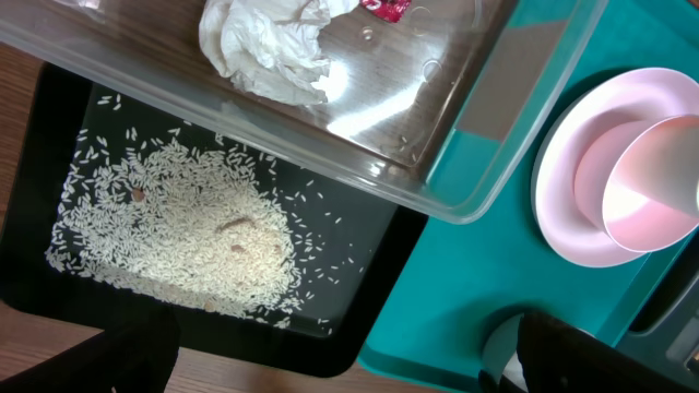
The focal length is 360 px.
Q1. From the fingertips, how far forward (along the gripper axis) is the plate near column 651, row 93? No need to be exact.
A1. 25 centimetres.

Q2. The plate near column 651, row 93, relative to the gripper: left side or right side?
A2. Right.

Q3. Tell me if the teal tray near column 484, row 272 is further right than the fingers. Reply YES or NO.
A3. YES.

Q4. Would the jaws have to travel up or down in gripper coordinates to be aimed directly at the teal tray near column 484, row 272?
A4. Down.

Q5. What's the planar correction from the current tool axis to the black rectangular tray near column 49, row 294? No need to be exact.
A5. Left by 24 centimetres, down by 12 centimetres.

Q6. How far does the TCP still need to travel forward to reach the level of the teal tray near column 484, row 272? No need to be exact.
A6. 21 centimetres.

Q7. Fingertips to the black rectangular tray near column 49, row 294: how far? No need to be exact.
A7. 30 centimetres.

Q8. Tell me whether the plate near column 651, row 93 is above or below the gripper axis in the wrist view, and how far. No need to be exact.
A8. Up by 2 centimetres.

